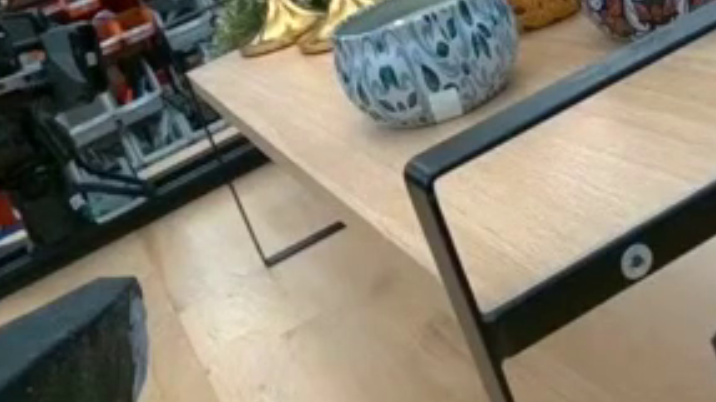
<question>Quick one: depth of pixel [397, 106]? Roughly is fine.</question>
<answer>Maybe 26 cm.</answer>
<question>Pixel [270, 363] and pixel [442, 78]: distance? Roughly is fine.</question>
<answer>The distance is about 26 cm.</answer>
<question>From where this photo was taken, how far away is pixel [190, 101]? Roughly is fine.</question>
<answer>Its depth is about 247 cm.</answer>
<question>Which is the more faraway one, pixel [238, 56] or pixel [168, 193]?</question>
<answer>The more distant is pixel [168, 193].</answer>
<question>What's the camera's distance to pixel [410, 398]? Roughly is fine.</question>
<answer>It's about 39 cm away.</answer>
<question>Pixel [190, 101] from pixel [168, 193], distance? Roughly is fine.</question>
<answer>roughly 177 cm</answer>
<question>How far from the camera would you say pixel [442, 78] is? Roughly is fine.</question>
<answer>Roughly 25 cm from the viewpoint.</answer>
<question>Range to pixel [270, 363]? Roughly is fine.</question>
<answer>It's about 46 cm away.</answer>
